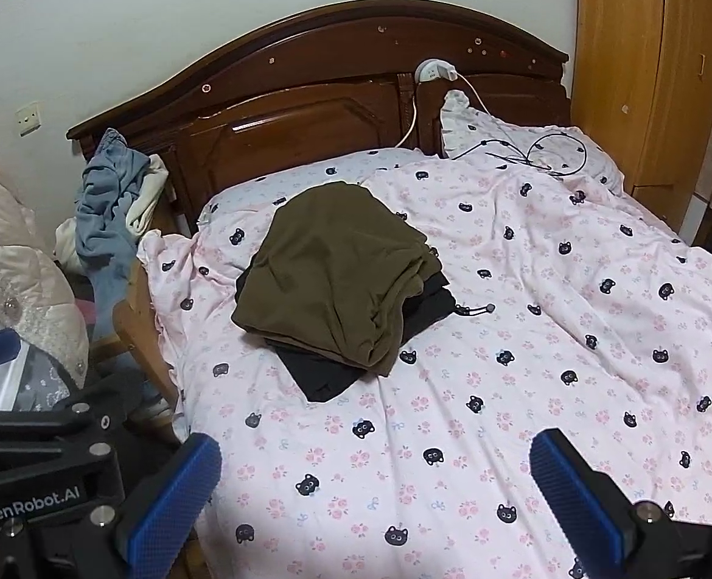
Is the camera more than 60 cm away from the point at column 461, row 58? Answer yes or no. yes
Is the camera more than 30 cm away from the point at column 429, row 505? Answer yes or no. yes
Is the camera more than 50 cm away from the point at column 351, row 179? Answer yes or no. yes
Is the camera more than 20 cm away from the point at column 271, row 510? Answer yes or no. yes
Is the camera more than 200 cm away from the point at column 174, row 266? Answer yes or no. no
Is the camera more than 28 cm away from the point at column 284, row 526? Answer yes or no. yes
